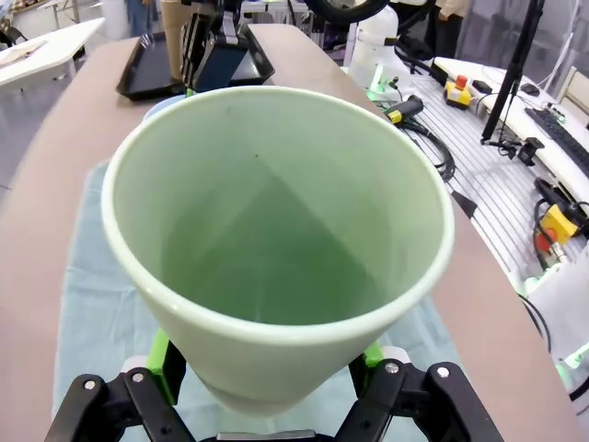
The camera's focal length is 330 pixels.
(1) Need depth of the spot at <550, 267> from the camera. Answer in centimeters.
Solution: 45.4
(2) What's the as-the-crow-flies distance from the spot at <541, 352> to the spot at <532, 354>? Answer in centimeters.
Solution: 1.6
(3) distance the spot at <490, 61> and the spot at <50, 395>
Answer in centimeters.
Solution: 411.4
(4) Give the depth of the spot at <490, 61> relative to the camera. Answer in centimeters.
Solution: 286.7
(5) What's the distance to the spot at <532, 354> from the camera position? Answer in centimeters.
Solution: 25.9
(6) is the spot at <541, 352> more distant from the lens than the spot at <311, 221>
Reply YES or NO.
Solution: YES
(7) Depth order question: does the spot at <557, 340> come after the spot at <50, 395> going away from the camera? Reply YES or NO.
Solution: YES
